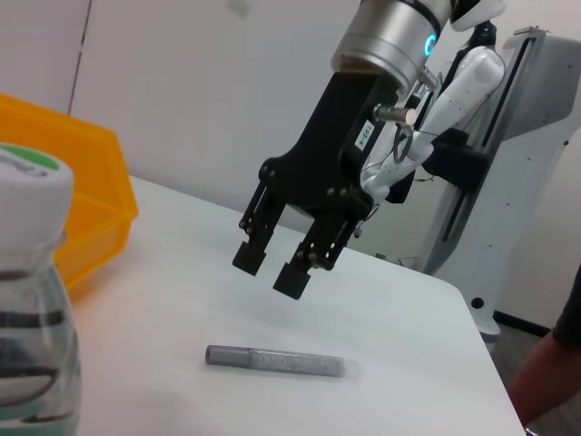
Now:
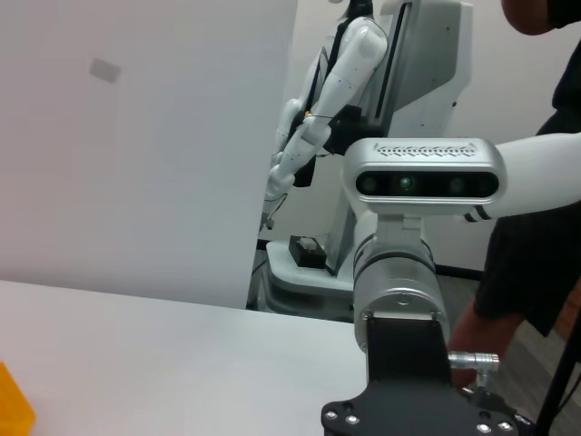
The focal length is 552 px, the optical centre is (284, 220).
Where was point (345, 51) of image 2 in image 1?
[460, 74]
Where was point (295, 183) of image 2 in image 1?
[388, 198]
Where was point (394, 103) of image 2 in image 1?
[503, 133]
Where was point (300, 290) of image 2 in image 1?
hidden
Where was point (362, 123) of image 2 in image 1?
[467, 149]
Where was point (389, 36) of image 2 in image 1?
[508, 67]
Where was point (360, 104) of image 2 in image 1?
[468, 130]
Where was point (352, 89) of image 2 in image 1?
[462, 111]
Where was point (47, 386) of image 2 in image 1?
[146, 233]
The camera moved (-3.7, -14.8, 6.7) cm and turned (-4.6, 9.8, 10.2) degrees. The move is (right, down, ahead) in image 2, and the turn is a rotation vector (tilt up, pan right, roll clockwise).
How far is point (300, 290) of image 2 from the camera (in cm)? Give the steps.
Match in image 1: hidden, so can't triangulate
Depth ≈ 200.1 cm
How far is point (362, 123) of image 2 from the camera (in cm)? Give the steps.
Match in image 1: (467, 149)
Lens distortion: small
Without the rotation = (467, 149) rotated by (4.6, -9.8, -10.2) degrees = (351, 85)
Parallax in y = 85 - 123 = -38 px
Pixels from centre = 85 - 220 = -135 px
Depth = (focal length × move down - pixels from centre × move ahead) / parallax = (552 × (-14.8) - (-135) × 6.7) / (-38) = (-8169.6 - (-904.5)) / (-38) = -7265.1 / (-38) = 191.2 cm
